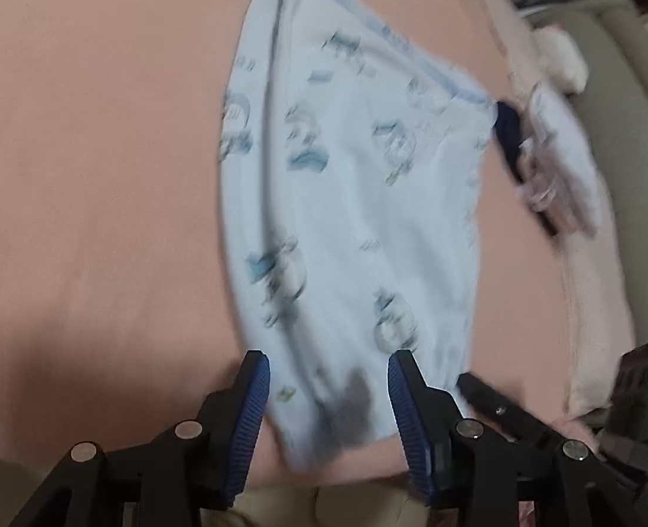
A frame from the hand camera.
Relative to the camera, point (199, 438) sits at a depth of 6.9 centimeters.
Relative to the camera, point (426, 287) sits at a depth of 19.6 centimeters.
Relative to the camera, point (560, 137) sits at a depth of 37.4 centimeters.
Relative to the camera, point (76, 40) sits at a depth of 10.4 centimeters.
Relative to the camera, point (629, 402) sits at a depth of 13.3 centimeters.
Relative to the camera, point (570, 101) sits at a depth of 86.1 centimeters.
